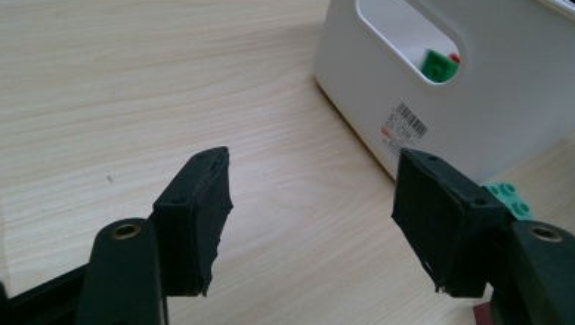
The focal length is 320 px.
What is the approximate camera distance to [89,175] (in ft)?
0.656

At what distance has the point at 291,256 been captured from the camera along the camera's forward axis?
19.7 centimetres

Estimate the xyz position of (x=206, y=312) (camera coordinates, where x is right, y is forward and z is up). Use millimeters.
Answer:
(-43, 170, -79)

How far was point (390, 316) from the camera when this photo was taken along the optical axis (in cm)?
18.8

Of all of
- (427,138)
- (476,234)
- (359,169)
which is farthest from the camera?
(359,169)

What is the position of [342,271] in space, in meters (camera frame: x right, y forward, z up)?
(0.034, 0.198, -0.067)

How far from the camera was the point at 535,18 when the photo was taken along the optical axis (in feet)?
0.421

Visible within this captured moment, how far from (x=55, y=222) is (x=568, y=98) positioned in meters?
0.267

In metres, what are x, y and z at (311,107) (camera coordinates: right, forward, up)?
(0.020, 0.276, 0.048)

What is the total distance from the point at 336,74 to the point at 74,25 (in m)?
0.231

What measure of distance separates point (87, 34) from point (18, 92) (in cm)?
7.9

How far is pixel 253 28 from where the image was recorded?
1.069ft

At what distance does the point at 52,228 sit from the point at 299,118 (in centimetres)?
18.1

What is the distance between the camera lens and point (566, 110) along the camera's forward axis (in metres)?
0.151

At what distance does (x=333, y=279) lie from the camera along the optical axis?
0.194 m

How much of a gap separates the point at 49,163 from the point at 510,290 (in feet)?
0.780

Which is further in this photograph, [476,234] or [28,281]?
[28,281]

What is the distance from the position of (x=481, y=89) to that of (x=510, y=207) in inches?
4.66

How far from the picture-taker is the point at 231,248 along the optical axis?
192 mm

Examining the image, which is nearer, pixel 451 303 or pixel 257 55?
pixel 451 303

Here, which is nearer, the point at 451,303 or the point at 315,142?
the point at 451,303

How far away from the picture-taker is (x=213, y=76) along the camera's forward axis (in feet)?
0.896

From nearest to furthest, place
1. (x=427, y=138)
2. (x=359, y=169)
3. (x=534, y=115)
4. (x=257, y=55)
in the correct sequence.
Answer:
(x=534, y=115), (x=427, y=138), (x=359, y=169), (x=257, y=55)
